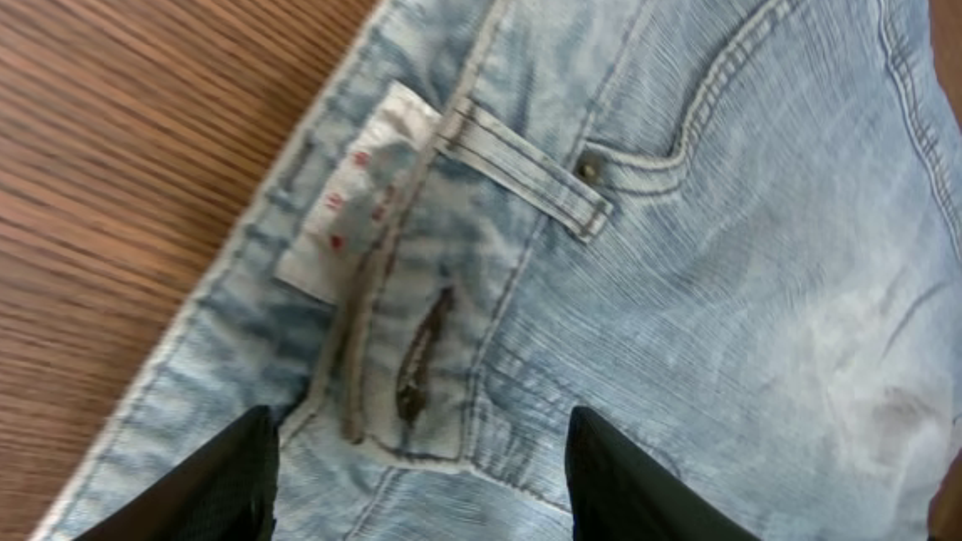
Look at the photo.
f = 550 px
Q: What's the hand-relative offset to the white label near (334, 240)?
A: Left: 21 millimetres / up: 15 millimetres / forward: 46 millimetres
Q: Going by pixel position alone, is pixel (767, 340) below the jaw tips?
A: No
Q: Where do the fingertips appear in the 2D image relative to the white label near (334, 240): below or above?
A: Below
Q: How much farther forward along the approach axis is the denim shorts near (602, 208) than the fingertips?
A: 77 millimetres
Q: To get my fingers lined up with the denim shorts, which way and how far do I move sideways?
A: Right: 52 millimetres
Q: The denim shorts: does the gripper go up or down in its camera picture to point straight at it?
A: Up
